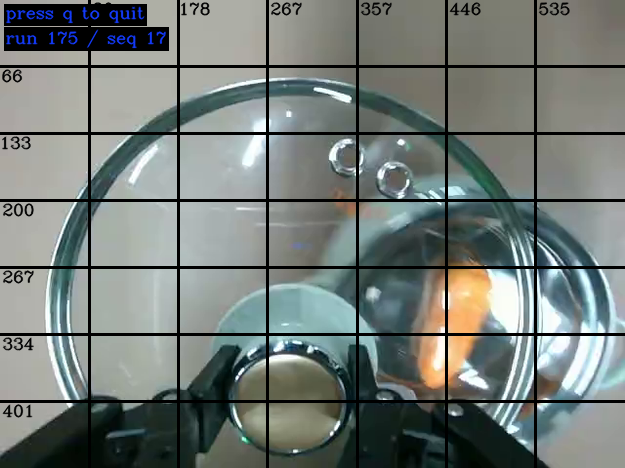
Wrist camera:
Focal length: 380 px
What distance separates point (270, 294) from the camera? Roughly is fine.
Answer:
About 156mm.
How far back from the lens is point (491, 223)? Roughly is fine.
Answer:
About 208mm.
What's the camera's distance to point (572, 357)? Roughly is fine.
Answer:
About 358mm.
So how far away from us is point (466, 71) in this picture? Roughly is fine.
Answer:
About 398mm.
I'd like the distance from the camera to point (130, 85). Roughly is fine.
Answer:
About 402mm.
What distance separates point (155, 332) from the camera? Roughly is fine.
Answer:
About 359mm.
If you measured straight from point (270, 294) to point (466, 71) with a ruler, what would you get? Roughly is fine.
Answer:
About 362mm.
